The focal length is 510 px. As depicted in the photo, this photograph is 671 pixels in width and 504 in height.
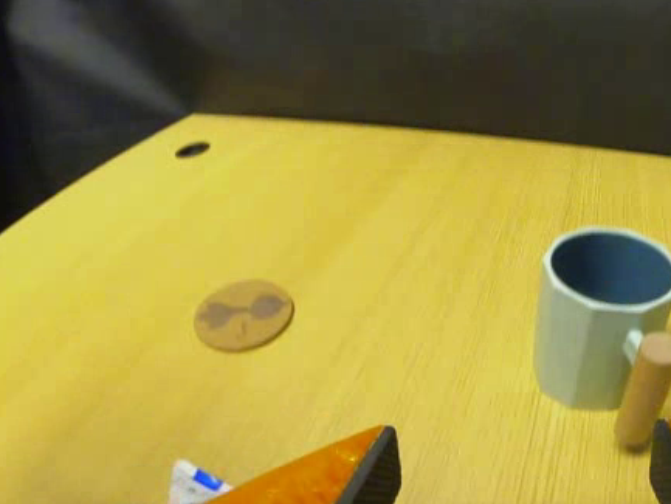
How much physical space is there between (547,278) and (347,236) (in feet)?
0.859

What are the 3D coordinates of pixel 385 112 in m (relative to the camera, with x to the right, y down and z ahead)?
(0.063, -0.226, 0.690)

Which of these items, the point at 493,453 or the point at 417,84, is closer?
the point at 493,453

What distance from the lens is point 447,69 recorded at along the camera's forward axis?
60.9 centimetres

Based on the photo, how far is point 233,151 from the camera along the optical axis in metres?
0.712

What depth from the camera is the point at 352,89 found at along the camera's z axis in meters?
0.685

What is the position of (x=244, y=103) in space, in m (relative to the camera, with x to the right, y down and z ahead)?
(-0.159, -0.254, 0.749)

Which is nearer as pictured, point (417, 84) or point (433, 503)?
point (433, 503)

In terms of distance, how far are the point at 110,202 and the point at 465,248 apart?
1.564ft

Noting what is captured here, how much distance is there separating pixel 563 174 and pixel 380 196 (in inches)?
8.68

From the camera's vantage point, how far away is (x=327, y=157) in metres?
0.642

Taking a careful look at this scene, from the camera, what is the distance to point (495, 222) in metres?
0.467

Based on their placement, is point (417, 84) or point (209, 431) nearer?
point (209, 431)

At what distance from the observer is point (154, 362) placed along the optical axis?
0.373m

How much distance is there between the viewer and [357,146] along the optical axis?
66.5 centimetres

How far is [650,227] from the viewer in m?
0.417

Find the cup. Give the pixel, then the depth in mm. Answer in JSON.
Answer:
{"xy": [602, 315], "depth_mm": 215}

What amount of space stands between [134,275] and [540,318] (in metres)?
0.390

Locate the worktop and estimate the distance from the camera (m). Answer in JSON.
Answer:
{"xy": [403, 269], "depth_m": 0.426}
